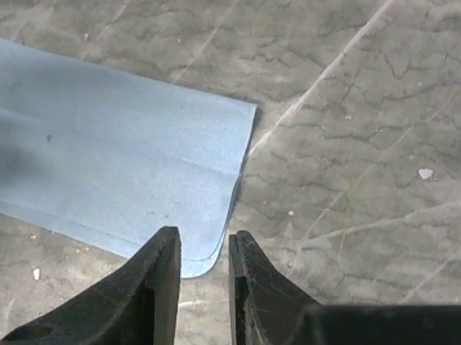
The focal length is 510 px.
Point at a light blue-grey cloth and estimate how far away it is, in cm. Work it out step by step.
Location: (98, 155)
Opposite edges: (51, 230), (95, 65)
Size in the image = sqrt((95 - 51)^2 + (230 - 65)^2) = 171 px
Physical size: about 6.7 cm
Distance from the camera = focal length * physical size / size in the image = 510 * 6.7 / 171 = 20.0 cm
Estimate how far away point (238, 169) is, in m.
0.185
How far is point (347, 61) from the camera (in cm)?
17.7
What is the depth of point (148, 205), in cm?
19.3
